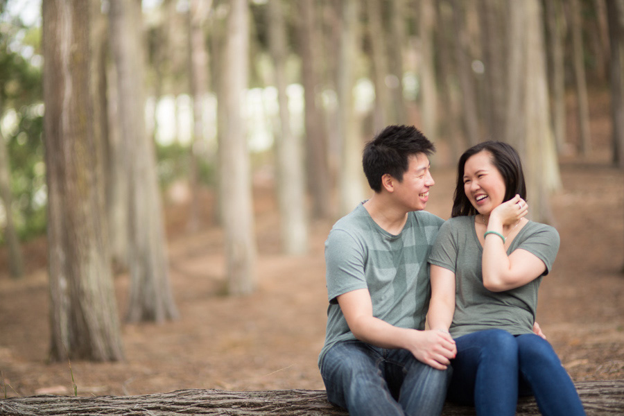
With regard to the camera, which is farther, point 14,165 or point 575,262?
point 14,165

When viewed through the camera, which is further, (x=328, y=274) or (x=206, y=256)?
(x=206, y=256)

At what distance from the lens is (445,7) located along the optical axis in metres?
24.0

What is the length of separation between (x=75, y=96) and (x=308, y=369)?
387cm

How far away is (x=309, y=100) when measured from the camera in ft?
50.1

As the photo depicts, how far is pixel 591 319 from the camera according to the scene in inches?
277

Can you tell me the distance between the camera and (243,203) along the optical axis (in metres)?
10.8

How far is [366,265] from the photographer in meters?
2.94

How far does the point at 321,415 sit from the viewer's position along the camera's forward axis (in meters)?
2.95

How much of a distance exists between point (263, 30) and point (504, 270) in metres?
18.5

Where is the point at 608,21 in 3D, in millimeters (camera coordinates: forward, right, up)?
(13867, 7106, 4463)

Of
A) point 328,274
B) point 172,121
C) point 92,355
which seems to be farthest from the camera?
point 172,121

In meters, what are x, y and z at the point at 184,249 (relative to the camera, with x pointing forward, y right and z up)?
(16.28, -3.60, -1.16)

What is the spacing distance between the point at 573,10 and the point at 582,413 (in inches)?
779

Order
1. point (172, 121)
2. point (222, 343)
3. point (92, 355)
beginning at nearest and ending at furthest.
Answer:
point (92, 355) < point (222, 343) < point (172, 121)

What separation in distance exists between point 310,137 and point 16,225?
12473mm

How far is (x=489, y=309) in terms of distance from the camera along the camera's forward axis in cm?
292

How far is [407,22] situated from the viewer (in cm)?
2444

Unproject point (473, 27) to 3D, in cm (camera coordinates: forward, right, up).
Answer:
(2277, 634, 711)

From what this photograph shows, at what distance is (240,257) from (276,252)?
3.54 metres

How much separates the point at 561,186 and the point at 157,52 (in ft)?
41.8

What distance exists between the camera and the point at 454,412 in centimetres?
288
